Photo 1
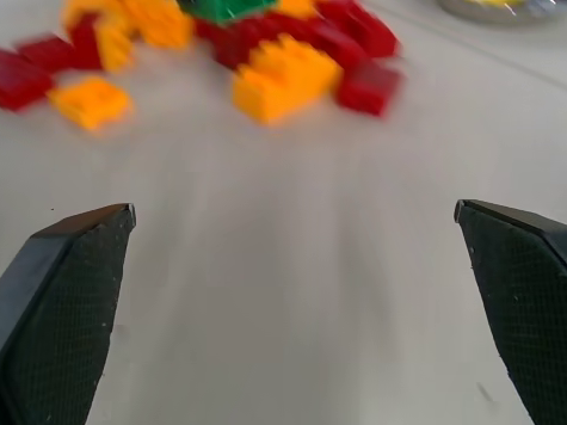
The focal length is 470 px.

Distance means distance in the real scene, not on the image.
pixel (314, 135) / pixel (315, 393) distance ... 14.9 centimeters.
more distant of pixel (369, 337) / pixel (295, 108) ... Pixel (295, 108).
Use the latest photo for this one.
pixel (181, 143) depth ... 25.4 centimeters.
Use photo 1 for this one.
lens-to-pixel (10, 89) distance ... 25.7 centimeters.
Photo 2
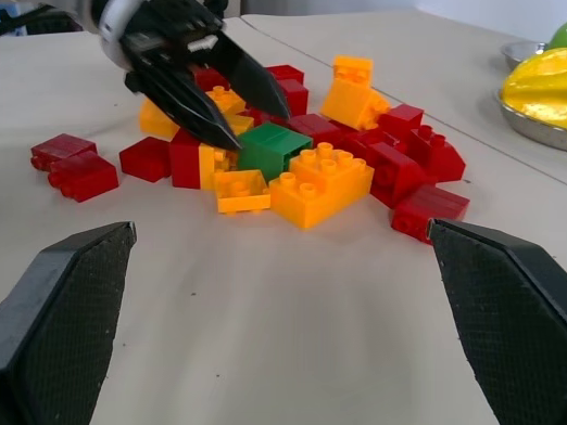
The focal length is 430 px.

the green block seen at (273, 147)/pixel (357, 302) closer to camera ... Pixel (357, 302).
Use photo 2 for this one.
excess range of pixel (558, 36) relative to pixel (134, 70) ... 23.3 centimeters.
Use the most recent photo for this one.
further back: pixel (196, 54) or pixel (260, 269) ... Pixel (196, 54).
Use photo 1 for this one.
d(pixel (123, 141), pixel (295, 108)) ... 10.0 centimeters.
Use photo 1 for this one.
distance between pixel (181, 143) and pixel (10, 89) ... 10.3 centimeters.
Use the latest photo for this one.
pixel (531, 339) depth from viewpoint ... 6.9 centimeters.
